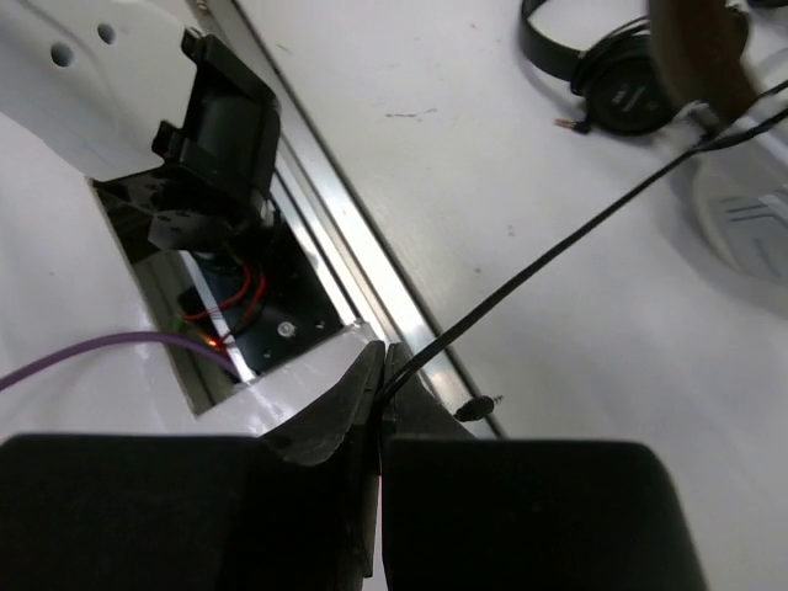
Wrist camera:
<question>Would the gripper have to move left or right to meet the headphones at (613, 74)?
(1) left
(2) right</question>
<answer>2</answer>
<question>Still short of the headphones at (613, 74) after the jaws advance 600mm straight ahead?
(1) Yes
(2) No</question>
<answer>2</answer>
